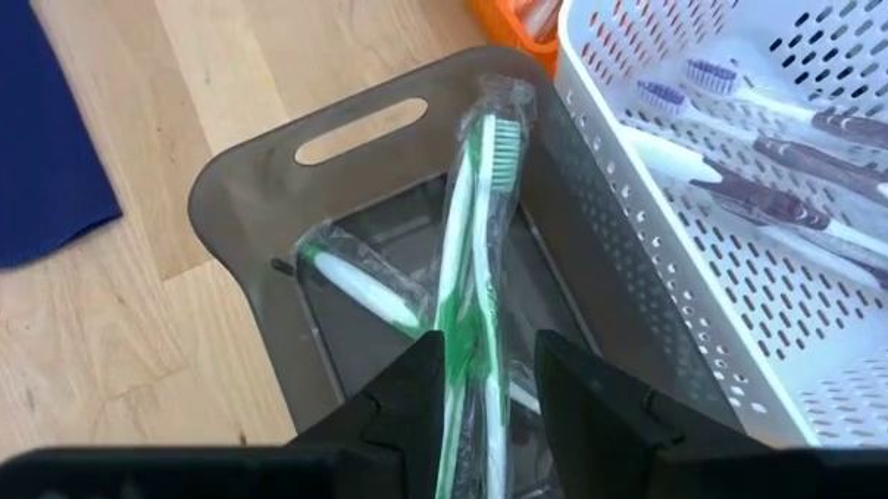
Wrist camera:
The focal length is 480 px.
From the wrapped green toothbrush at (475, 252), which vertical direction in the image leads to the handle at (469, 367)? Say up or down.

down

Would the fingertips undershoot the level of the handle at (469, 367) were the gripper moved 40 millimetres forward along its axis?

yes

